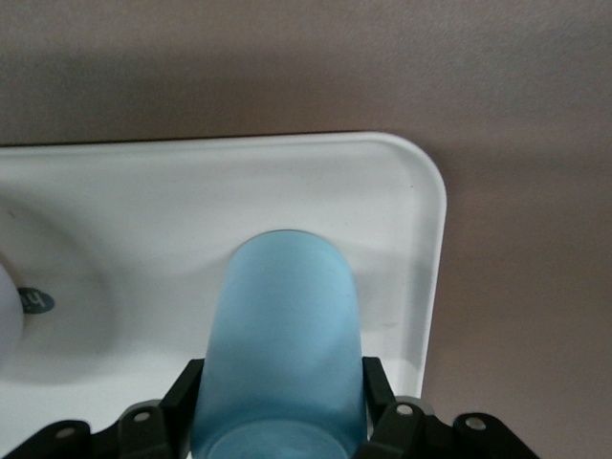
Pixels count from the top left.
Give a pixel on a blue cup, and its distance along the optical axis in inches. (Use can't see it if it's out of view.)

(280, 345), 4.8 in

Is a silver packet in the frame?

no

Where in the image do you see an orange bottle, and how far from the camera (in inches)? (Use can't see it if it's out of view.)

can't see it

Report the point-to-point distance between the point at (419, 49) and the point at (429, 80). Report lengths in inches.

about 0.5 in

